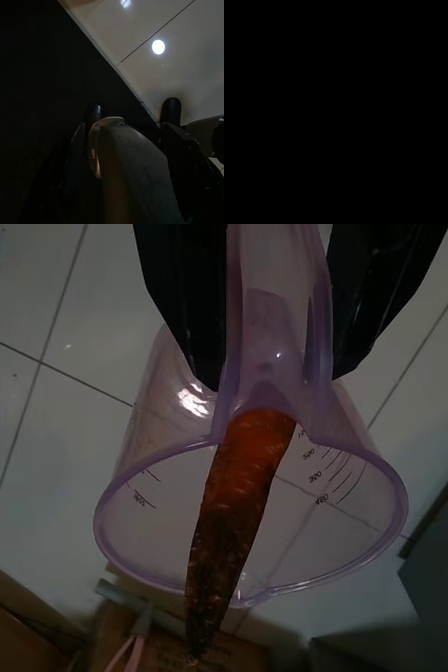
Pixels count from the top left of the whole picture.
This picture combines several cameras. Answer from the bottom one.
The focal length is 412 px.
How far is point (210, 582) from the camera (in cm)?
10.5
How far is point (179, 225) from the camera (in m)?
0.064
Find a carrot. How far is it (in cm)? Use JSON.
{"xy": [230, 519], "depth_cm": 9.6}
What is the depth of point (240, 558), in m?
0.104
